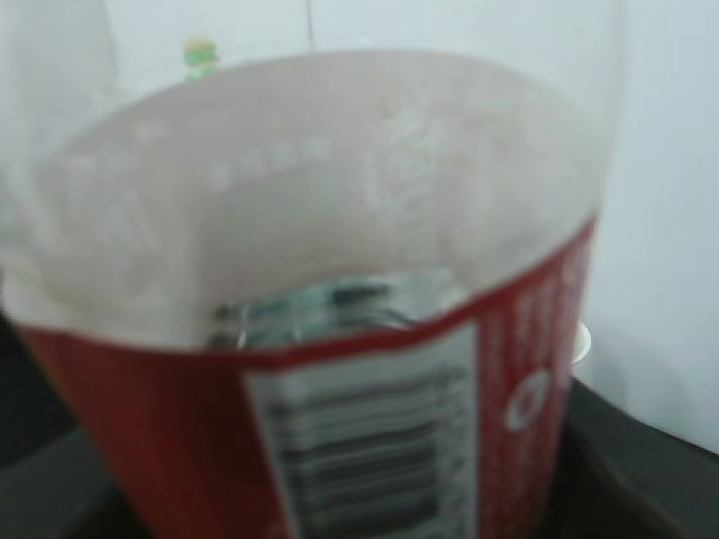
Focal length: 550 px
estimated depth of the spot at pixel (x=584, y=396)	3 in
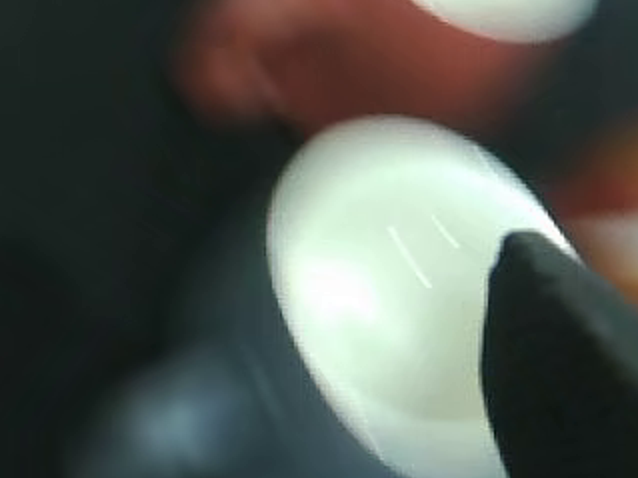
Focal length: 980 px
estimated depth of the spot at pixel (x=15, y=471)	9 in
